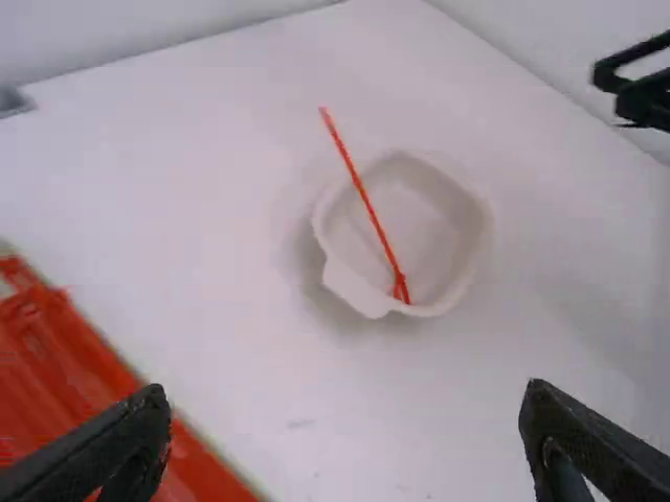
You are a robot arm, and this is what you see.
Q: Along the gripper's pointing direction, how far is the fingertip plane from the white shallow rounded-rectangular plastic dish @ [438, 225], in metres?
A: about 0.342 metres
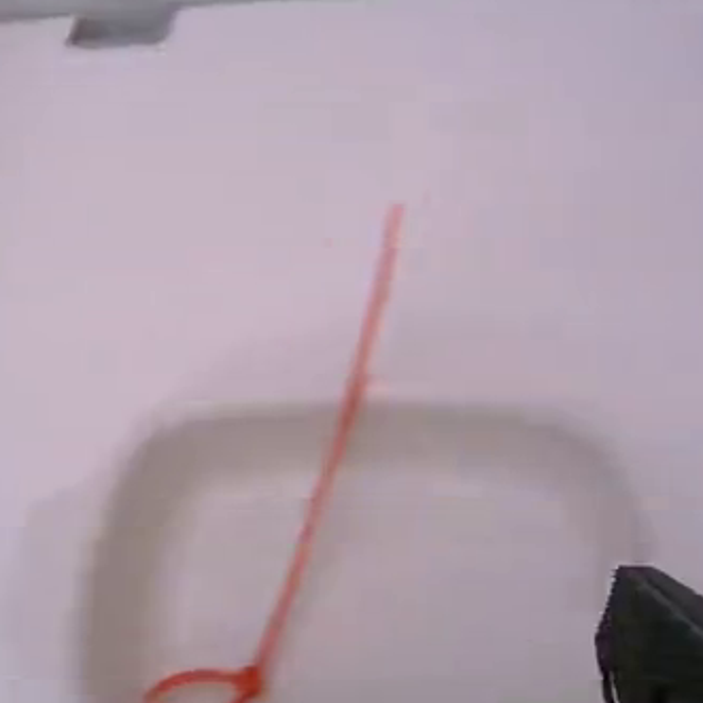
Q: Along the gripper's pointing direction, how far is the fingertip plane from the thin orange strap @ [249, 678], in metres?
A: about 0.135 metres
